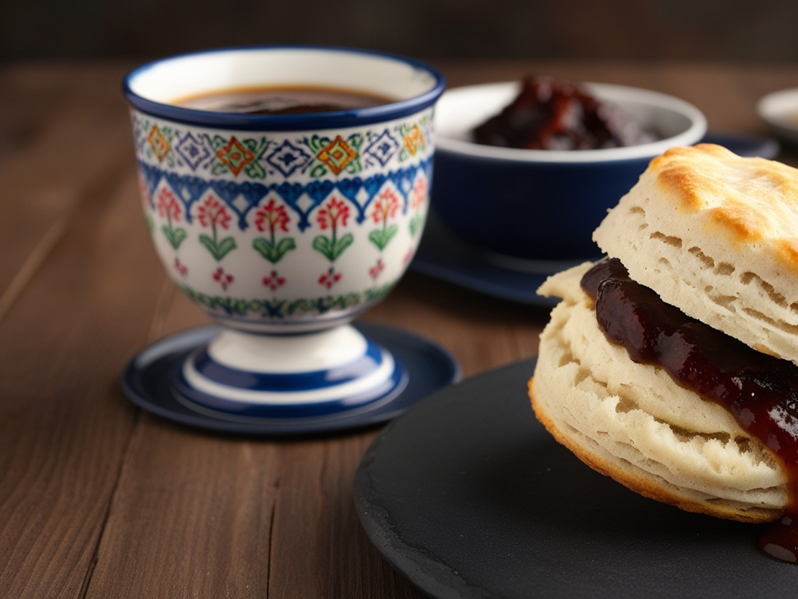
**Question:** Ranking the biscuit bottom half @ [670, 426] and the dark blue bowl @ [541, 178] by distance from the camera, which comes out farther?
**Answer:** It's the dark blue bowl.

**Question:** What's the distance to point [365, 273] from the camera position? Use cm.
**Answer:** Approximately 42.6 centimetres.

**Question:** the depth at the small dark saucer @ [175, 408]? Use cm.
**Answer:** Close to 42.2 centimetres.

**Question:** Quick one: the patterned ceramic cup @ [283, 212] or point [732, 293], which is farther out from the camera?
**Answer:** The patterned ceramic cup @ [283, 212] is the farther one.

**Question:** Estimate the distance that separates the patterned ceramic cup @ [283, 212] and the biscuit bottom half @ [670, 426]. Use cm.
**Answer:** Roughly 11.4 centimetres in a straight line.

